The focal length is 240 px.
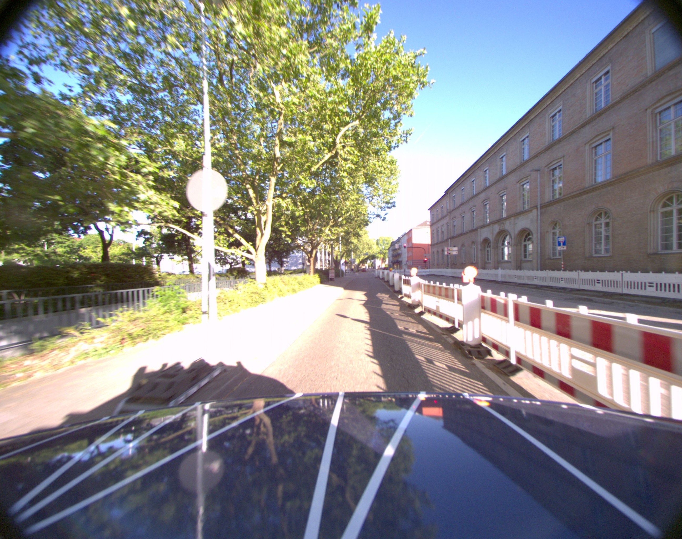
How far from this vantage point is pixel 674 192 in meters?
10.5

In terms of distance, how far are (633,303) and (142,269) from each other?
2234cm

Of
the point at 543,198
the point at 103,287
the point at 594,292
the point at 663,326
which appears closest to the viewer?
the point at 663,326

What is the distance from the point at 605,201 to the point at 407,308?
13940mm

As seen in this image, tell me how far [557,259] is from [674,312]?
948 centimetres

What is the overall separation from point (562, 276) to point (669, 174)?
19.5 feet

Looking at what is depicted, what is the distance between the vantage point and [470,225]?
1232 inches

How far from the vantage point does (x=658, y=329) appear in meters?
6.25

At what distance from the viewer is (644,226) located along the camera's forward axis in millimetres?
11615

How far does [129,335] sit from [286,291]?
8.04 metres

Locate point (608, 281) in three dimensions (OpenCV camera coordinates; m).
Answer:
(12.64, 0.42, 11.38)

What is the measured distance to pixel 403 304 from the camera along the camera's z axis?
35.5 ft

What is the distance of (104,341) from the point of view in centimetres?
480

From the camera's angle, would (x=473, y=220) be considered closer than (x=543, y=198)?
No

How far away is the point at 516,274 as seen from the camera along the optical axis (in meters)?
18.3

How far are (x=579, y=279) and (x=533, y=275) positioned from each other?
140 inches

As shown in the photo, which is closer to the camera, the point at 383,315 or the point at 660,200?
the point at 383,315

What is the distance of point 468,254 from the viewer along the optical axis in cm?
3207

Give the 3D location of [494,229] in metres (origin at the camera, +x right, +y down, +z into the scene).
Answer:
(16.07, -4.50, 25.28)

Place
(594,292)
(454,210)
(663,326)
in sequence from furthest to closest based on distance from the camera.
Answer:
(454,210), (594,292), (663,326)

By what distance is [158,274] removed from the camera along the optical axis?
13209 millimetres

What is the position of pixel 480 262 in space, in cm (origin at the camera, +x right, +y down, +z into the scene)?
(1639, -117, 2835)

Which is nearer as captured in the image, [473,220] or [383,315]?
[383,315]
